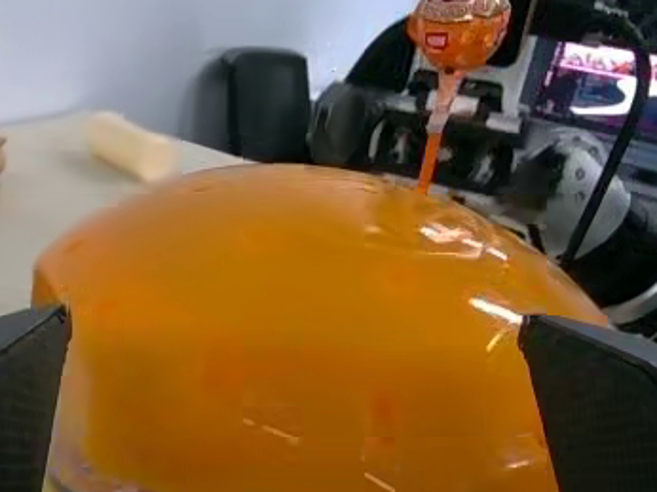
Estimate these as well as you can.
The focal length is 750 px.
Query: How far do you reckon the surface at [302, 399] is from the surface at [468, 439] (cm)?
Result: 2.6 centimeters
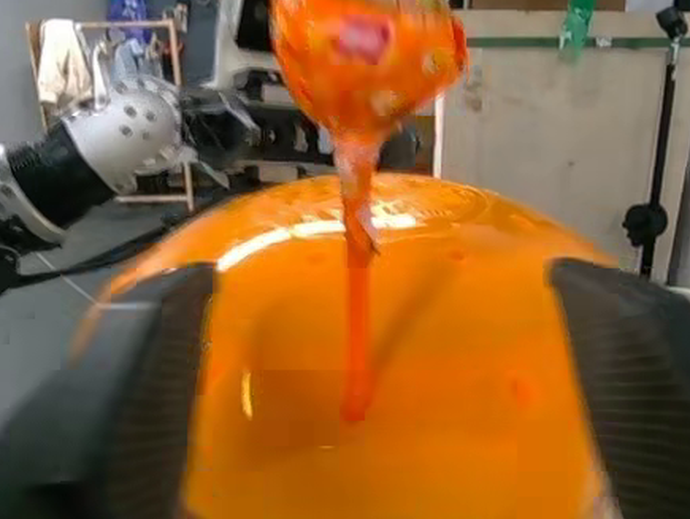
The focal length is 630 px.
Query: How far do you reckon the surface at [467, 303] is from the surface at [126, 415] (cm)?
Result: 6.7 centimeters
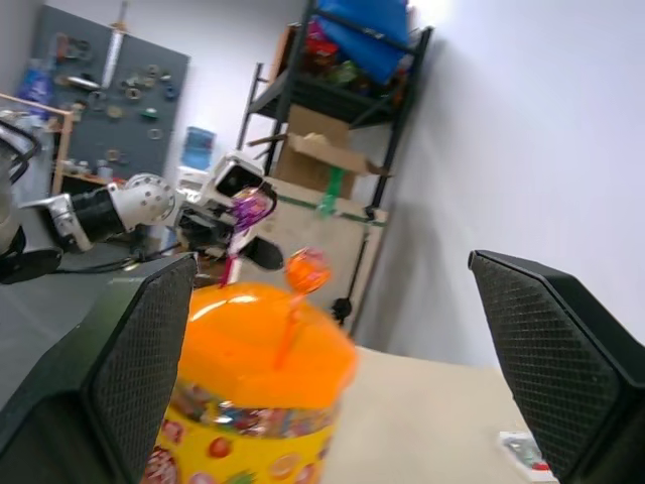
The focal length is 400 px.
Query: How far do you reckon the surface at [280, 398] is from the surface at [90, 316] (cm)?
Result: 18.0 centimeters
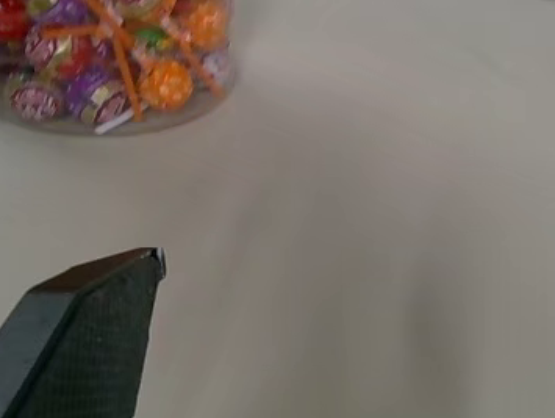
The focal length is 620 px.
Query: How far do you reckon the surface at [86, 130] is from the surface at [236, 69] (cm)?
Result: 9.2 centimeters
